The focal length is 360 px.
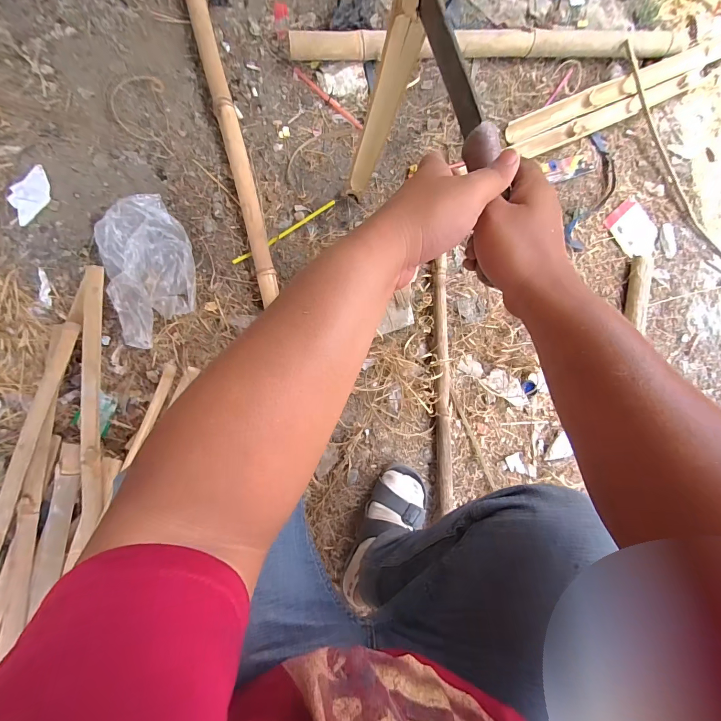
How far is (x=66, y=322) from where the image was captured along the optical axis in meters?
0.638

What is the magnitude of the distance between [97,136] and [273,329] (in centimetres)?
73.5

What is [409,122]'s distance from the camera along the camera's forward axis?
0.768 metres

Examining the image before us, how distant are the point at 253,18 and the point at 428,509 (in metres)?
1.069

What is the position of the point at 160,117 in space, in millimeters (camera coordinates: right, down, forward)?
(-384, -466, 686)

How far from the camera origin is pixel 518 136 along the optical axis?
30.78 inches

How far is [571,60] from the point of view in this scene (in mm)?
812

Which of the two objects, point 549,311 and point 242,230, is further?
point 242,230

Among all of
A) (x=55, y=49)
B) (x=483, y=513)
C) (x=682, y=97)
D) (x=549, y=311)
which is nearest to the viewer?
(x=549, y=311)

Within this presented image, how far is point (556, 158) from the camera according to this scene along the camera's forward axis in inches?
31.77

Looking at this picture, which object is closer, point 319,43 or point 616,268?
point 319,43

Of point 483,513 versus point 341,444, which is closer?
point 483,513

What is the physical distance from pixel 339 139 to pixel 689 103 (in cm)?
87.2

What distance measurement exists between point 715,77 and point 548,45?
1.590 ft

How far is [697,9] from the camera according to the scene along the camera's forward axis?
2.844 ft

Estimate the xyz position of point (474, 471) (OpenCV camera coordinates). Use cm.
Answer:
(23.4, 22.7, 73.2)

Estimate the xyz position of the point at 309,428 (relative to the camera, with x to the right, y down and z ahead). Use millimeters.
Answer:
(-33, 44, 229)

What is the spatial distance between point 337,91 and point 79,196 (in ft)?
1.803

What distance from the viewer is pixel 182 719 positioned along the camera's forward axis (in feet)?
0.471

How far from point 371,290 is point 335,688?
26.2 cm

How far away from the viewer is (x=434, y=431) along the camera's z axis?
28.23 inches

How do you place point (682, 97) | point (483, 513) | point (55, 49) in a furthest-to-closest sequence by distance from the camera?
point (682, 97)
point (55, 49)
point (483, 513)

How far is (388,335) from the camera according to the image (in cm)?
74.8
